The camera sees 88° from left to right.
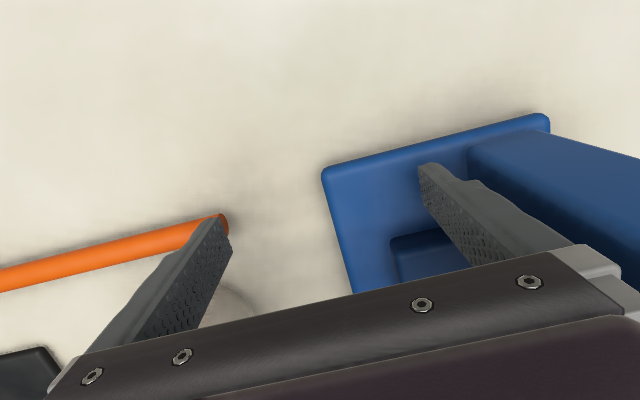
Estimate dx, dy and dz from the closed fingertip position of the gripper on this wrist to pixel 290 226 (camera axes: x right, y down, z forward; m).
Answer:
(-0.020, 0.011, 0.031)

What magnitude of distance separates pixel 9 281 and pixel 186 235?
12.2cm

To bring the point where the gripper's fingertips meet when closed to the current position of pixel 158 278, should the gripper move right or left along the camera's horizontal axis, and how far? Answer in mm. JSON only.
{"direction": "left", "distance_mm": 64}

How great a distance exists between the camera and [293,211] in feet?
0.698

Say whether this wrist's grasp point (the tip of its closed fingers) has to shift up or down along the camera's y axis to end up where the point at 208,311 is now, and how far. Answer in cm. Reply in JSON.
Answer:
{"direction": "down", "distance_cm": 6.2}

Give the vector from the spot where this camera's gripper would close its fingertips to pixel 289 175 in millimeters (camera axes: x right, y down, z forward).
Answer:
(-19, -21, 18)

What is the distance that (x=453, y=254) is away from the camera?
18.3cm

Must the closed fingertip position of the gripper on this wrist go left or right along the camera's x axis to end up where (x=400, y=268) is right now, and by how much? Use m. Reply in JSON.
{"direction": "right", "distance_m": 0.044}

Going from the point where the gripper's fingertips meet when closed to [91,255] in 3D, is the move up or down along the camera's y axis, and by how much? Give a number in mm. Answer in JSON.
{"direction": "down", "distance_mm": 28}

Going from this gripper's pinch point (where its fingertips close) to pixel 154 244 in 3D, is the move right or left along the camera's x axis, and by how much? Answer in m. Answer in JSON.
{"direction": "left", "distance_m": 0.102}

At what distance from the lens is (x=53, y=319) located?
244 mm

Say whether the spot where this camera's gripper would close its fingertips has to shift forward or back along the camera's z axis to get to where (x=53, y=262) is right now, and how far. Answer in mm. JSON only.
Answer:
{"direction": "forward", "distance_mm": 25}

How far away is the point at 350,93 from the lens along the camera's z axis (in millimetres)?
187

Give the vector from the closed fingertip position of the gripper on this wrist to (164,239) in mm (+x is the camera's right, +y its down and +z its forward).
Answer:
(-95, 18, 17)

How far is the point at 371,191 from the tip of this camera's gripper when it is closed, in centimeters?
3.2

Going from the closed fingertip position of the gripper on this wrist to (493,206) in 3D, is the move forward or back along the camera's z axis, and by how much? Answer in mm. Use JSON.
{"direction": "back", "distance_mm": 71}

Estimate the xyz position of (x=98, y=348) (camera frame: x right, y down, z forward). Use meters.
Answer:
(-0.065, 0.044, 0.099)

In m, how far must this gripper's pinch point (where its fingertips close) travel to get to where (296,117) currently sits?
0.055
